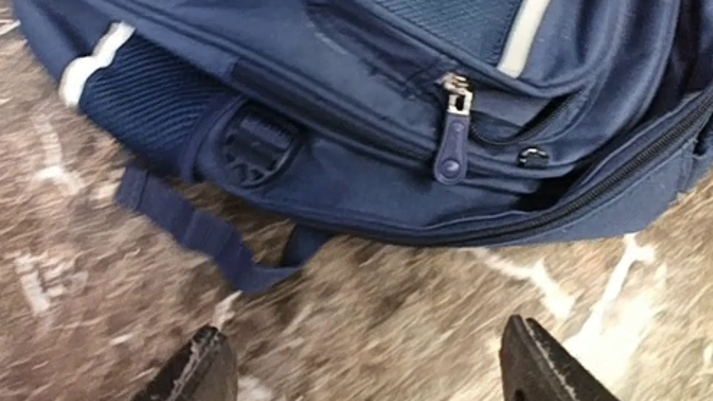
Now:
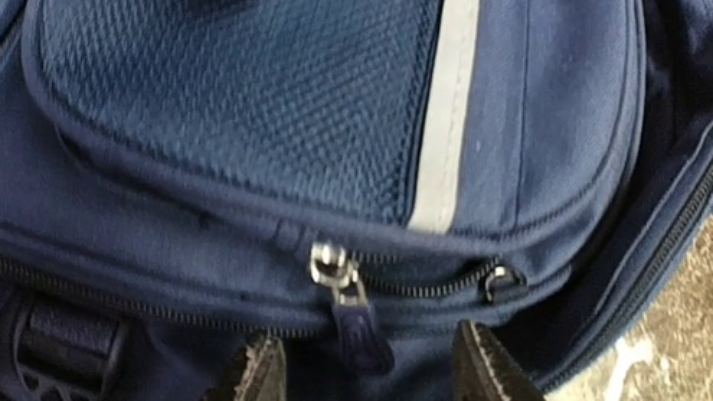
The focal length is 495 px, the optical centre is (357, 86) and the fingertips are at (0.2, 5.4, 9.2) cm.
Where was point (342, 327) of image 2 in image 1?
[448, 129]
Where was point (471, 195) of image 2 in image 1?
[532, 63]
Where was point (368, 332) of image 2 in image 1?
[461, 138]
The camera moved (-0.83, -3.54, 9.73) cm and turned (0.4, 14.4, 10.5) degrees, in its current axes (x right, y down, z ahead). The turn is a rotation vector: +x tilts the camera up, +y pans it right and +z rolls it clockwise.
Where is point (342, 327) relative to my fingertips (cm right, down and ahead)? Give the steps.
Same point in image 1: (448, 129)
Lens distortion: too large to triangulate
Depth by eye ≈ 10.4 cm
Right of the camera ≈ -0.3 cm
Down from the camera ≈ 5.5 cm
From the fingertips = (right, down, depth) - fingertips = (-0.3, 5.5, 10.4) - (0.2, 5.4, 9.2) = (-0.5, 0.1, 1.2) cm
Would the fingertips close on that exact spot? maybe
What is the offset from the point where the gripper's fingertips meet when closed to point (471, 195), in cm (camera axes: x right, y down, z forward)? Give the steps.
Same point in image 1: (532, 63)
Lens distortion: small
Without the rotation = (532, 63) rotated by (-0.4, -14.4, -10.5) degrees = (395, 49)
Shift in y = 49 - 195 = -146 px
Pixels from centre = 49 - 86 = -37 px
Depth = (focal length * move down - pixels from centre * move ahead) / shift = (495 * (-3.54) - (-37) * 9.73) / (-146) = (-1752.3 - (-360.01)) / (-146) = -1392.29 / (-146) = 9.5 cm
Right of the camera = (x - centre x) * depth / focal length = (471 - 357) * 9.5 / 495 = 2.2 cm
Down from the camera = (y - centre y) * depth / focal length = (195 - 86) * 9.5 / 495 = 2.1 cm
From the fingertips = (right, down, depth) - fingertips = (2.2, 2.1, 9.5) - (0.2, 5.4, 9.2) = (2.0, -3.3, 0.3) cm
Would the fingertips close on that exact spot? no
